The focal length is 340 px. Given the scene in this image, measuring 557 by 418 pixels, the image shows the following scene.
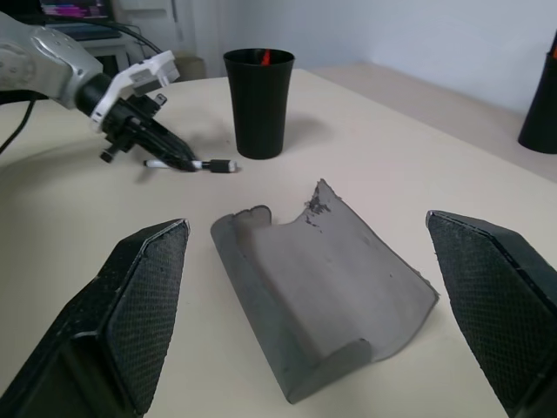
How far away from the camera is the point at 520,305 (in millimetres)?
64

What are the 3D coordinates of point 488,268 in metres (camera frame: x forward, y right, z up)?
(0.073, 0.045, -0.013)

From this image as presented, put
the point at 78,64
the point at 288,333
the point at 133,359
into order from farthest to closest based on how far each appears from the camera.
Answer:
the point at 78,64
the point at 288,333
the point at 133,359

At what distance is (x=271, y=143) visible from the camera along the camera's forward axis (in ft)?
1.36

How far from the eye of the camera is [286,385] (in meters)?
0.18

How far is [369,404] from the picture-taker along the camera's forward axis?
0.618 ft

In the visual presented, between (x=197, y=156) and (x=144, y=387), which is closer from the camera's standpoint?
(x=144, y=387)

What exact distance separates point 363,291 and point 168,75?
0.937 ft

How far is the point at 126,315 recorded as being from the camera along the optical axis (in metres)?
0.06

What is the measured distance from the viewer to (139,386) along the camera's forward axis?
0.217 ft

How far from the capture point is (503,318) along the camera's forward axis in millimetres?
68

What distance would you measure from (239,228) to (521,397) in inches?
8.84

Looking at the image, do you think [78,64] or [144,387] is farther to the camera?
[78,64]

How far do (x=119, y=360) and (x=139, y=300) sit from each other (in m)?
0.01

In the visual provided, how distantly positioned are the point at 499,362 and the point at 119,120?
1.224ft

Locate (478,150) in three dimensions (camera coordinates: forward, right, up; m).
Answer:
(0.466, 0.275, 0.079)

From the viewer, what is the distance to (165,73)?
0.35 metres

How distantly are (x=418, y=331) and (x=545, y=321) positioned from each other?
0.17 metres

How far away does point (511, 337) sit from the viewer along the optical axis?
0.217ft

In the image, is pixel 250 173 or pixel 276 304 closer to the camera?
pixel 276 304

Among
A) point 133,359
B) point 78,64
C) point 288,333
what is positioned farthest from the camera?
point 78,64

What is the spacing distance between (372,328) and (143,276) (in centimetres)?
19.4

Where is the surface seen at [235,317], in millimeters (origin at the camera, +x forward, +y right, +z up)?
(235, -27, -74)
